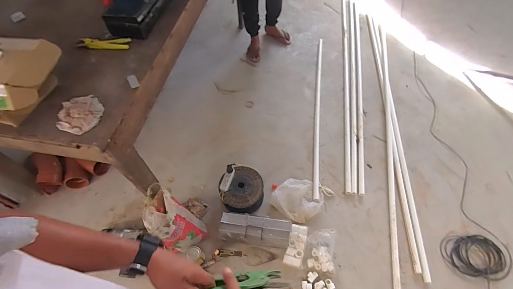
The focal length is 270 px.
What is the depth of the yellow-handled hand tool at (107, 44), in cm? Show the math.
Opposite edges: (77, 44), (130, 44)
Real size across the view ≈ 20.5 cm
Size in the image = 130 − 77 = 53 px
Distance from the camera = focal length × real size / size in the image = 270 × 20.5 / 53 = 104.4 cm
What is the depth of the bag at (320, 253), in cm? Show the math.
Opposite edges: (322, 230), (322, 275)
Real size across the view ≈ 23.6 cm
Size in the image = 275 − 230 = 45 px
Distance from the camera = focal length × real size / size in the image = 270 × 23.6 / 45 = 141.6 cm
